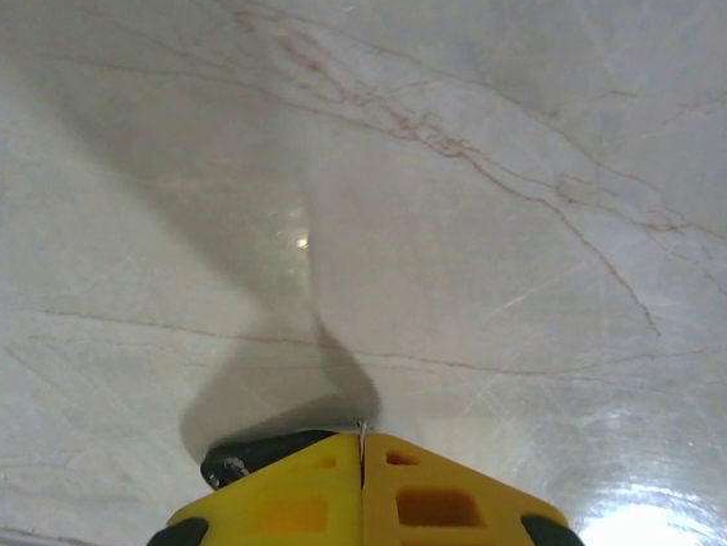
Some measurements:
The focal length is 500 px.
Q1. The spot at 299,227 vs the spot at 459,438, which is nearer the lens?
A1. The spot at 299,227, by the look of it.

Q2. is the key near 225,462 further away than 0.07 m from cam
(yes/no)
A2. yes

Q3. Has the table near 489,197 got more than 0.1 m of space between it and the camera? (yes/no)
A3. no

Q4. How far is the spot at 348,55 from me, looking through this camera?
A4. Looks like 0.065 m.

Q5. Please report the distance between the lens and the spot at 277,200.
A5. Looks like 0.078 m.

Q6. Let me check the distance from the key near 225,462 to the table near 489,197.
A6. They're about 0.083 m apart.

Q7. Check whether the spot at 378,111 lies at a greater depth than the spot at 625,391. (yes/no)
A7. no

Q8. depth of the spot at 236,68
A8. Approximately 0.068 m.

